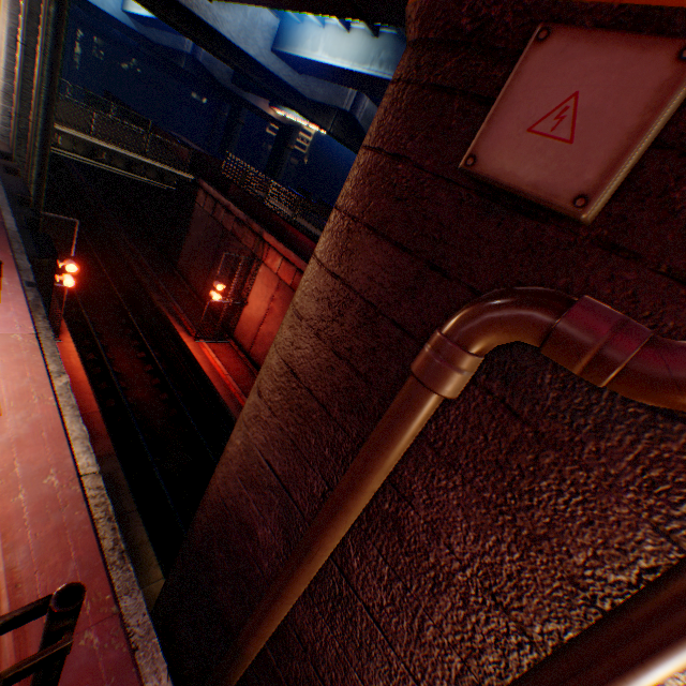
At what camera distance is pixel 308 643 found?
8.24 feet

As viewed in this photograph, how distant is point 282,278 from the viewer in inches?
647

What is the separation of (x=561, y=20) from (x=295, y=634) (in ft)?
13.0

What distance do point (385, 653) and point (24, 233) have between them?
32.3 feet

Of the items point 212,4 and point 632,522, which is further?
point 212,4

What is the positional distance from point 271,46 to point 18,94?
11373mm

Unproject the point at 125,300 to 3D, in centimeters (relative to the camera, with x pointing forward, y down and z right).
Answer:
(1967, -243, -1245)

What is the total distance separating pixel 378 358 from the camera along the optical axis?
211cm

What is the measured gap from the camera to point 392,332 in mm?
2043

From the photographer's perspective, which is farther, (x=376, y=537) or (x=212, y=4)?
(x=212, y=4)

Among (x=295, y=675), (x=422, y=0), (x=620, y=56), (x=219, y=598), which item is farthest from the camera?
(x=219, y=598)

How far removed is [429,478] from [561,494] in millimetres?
626

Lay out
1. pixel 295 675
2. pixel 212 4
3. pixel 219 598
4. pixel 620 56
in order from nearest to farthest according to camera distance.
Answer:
pixel 620 56
pixel 295 675
pixel 219 598
pixel 212 4

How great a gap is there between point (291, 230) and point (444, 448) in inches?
627

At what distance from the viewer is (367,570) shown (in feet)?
7.12

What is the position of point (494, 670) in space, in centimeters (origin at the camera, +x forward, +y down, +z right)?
(168, 161, 74)

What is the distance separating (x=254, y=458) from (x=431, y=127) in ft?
8.86

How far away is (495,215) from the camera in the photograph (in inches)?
65.7

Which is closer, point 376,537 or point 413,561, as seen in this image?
point 413,561

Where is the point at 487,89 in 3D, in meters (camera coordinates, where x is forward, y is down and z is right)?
(1.69, -1.25, 0.71)

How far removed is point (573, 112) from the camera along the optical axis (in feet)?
4.33

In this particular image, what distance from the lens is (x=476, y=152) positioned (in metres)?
1.55

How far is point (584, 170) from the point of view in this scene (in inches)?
51.1
